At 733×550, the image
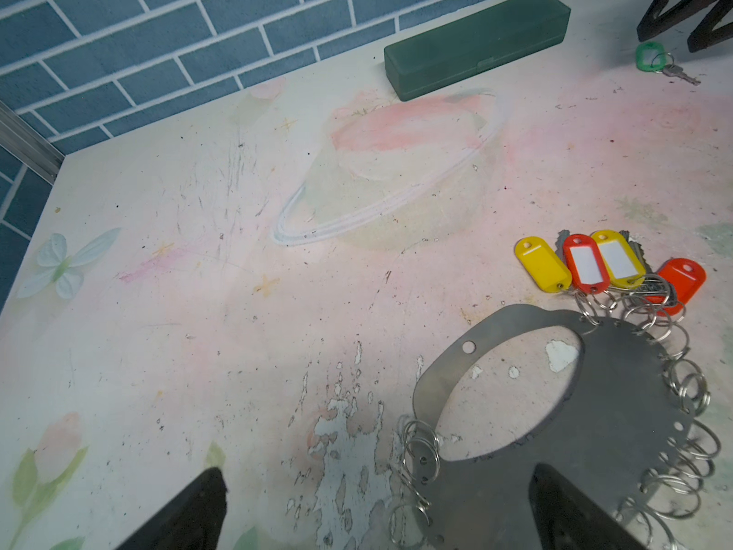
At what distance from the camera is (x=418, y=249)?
0.259m

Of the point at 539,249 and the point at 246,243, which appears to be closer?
the point at 539,249

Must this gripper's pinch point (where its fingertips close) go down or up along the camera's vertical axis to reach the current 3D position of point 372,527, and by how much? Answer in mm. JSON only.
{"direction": "down", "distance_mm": 76}

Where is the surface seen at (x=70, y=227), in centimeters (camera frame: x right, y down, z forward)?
(-35.2, -5.3, 38.2)

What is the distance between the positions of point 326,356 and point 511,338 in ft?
0.432

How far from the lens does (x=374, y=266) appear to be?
0.852ft

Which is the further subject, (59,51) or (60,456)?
(59,51)

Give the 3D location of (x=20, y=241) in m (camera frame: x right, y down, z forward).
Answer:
(-0.464, -0.042, 0.431)

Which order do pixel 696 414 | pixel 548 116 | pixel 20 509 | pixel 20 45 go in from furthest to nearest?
pixel 20 45 → pixel 548 116 → pixel 20 509 → pixel 696 414

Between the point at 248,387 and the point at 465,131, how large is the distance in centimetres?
30.1

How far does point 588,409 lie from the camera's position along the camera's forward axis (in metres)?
0.174

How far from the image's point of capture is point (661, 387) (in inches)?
6.78

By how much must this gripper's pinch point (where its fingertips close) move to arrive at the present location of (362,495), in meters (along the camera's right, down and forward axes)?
(-0.004, 0.065, 0.085)

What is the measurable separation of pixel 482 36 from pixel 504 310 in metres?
0.306

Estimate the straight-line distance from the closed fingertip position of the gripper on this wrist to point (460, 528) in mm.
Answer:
110

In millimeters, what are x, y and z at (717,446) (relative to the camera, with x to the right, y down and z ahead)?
(187, 85, 153)

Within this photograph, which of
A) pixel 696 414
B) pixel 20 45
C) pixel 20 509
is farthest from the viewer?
pixel 20 45

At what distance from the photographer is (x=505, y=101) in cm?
33.4

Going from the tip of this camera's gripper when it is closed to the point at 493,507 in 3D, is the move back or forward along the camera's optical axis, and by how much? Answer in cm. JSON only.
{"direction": "forward", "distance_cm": 7.0}

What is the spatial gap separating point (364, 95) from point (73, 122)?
43.8 centimetres

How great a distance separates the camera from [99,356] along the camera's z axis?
273 mm

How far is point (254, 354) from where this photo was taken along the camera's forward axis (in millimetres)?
241

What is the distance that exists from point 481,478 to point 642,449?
89 millimetres

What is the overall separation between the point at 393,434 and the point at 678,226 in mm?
249

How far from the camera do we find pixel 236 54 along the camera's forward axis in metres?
0.470

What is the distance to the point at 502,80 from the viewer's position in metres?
0.353

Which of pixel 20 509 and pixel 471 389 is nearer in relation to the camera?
pixel 471 389
